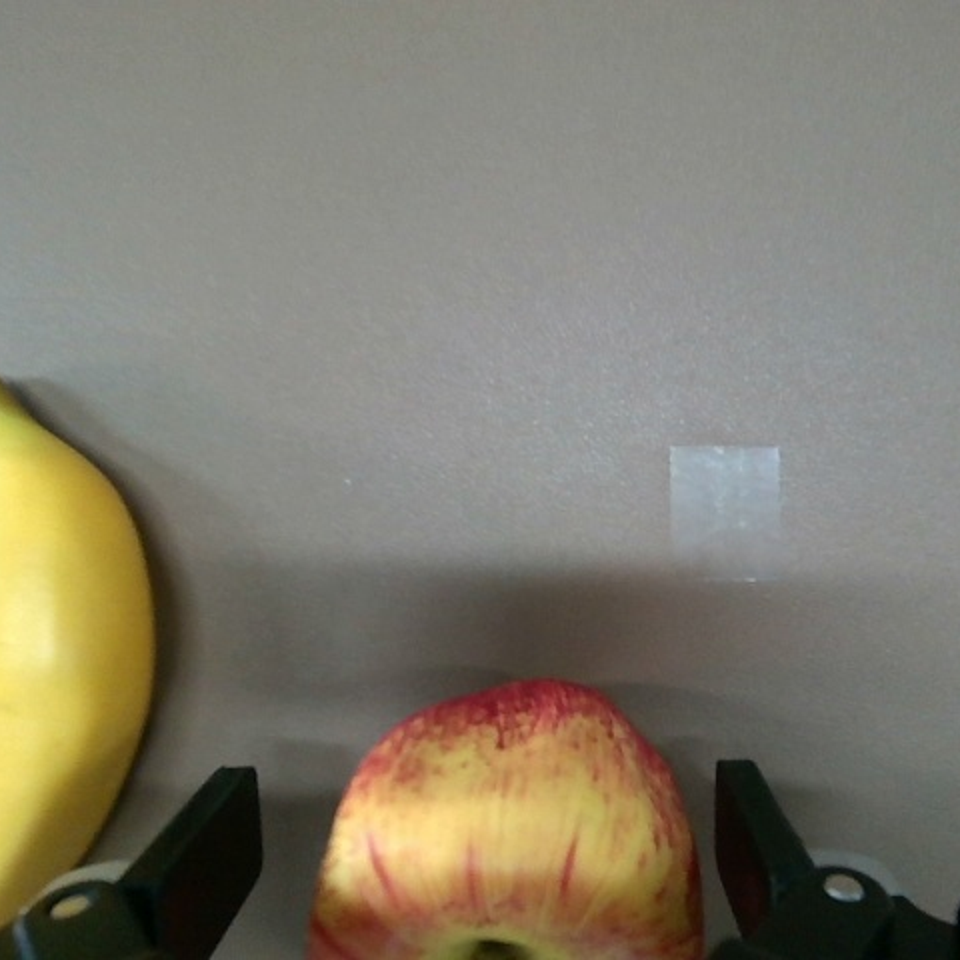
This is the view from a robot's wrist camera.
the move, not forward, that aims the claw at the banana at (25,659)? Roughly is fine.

0.09 meters left, then 0.03 meters up

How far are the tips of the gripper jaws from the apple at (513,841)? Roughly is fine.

0.05 meters

